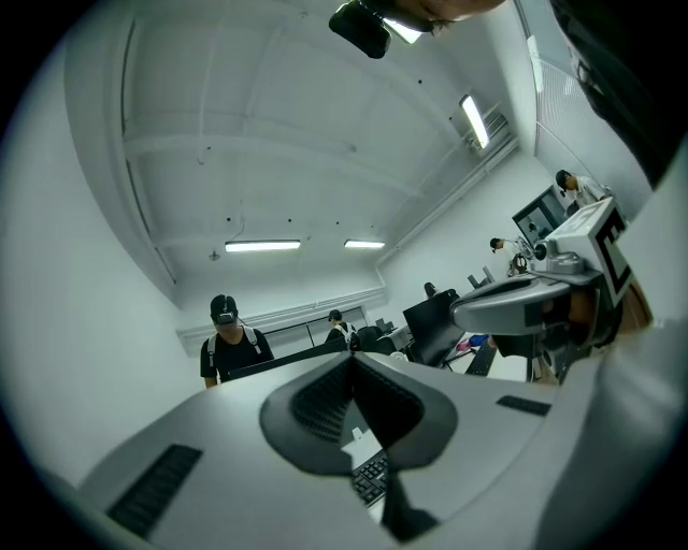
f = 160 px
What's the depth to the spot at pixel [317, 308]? The camera is 12.0 feet from the spot at pixel [317, 308].
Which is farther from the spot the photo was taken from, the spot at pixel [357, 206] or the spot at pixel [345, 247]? The spot at pixel [345, 247] is farther.
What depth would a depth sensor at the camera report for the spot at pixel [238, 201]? It's about 6.9 feet away.
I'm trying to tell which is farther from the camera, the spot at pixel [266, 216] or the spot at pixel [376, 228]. The spot at pixel [376, 228], I'd say.
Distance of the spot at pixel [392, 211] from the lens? The spot at pixel [392, 211] sits about 12.3 feet away.
